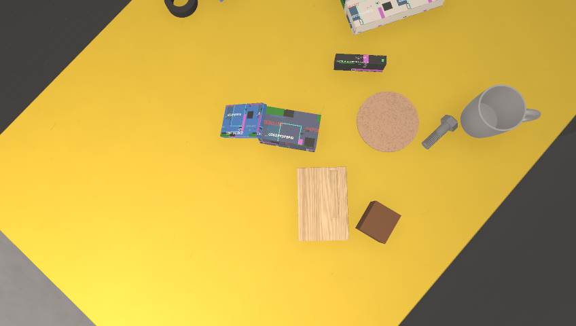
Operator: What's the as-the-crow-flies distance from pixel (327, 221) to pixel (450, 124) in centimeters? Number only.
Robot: 25.5
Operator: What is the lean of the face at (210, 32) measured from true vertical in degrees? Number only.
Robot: 90
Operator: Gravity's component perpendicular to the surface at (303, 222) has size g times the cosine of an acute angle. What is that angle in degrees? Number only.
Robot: 0
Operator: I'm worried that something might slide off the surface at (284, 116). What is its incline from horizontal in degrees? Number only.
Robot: 0
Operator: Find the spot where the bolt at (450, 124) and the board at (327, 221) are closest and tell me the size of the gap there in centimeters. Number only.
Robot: 13.1
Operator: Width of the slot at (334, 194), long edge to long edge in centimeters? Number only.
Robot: 1.3
